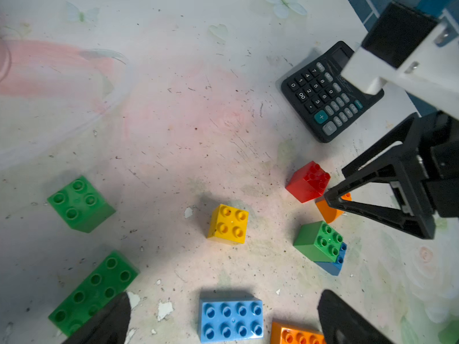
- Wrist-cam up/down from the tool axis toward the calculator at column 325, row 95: Up.
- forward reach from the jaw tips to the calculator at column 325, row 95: 27.7 cm.
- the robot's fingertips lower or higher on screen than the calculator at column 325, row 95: Lower.
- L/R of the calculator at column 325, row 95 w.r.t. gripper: Right.
